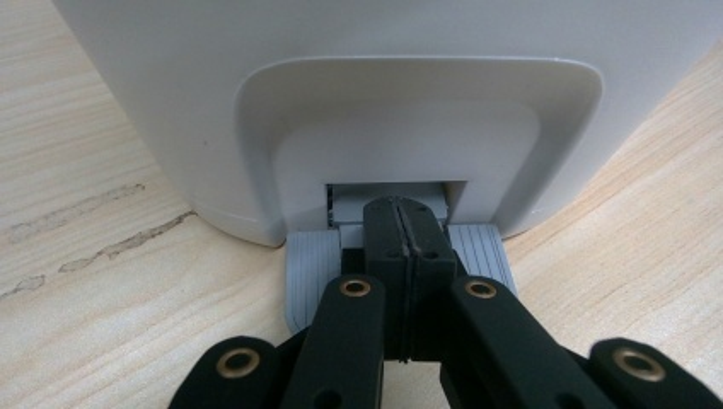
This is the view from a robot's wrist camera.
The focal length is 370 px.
**Question:** What depth does the camera see point [219, 174] at?
**Answer:** ~0.090 m

**Question:** Which is closer to the camera if you compare point [87, 147] and point [347, 288]?
**Answer:** Point [347, 288]

**Question:** In this picture, how far from the camera is point [159, 70]?
**Answer:** ~0.066 m

**Question:** From where the camera is, is point [43, 322] the more distant one compared to point [336, 19]?
**Answer:** Yep

**Question:** What distance separates point [606, 179] from the camera?
**Answer:** ~0.152 m

**Question:** how far is it point [43, 322] to point [87, 147]
**Answer:** ~0.074 m

